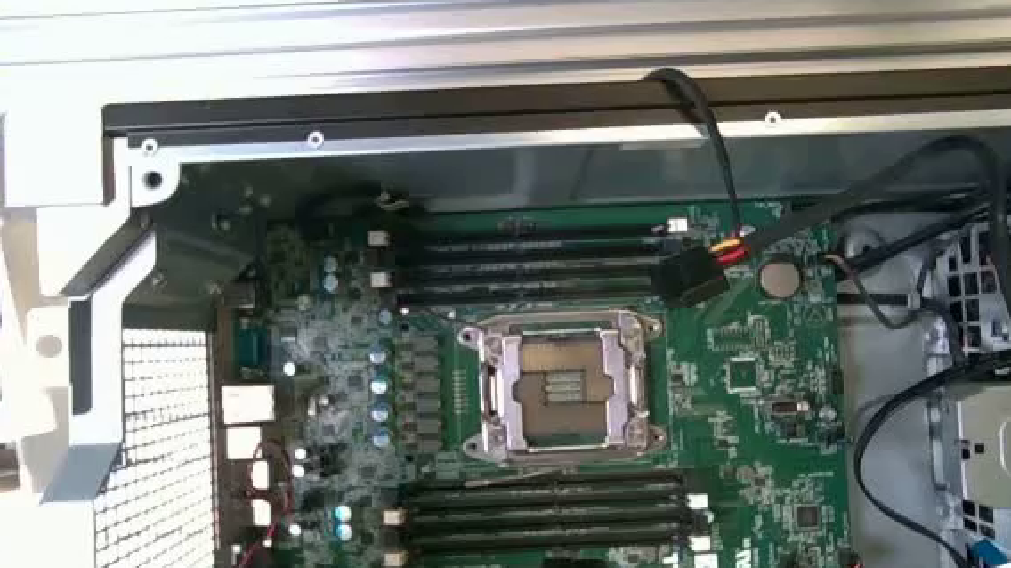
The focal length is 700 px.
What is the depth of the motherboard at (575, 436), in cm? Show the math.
Physical span ≈ 28.5 cm
Edge pixels: (284, 448), (842, 426)
Span in the image = sqrt((842 - 284)^2 + (448 - 426)^2) = 558 px
Depth = focal length * physical span / span in the image = 700 * 28.5 / 558 = 35.8 cm
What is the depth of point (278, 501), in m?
0.35
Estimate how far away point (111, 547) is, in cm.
21.8
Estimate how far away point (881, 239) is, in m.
0.37
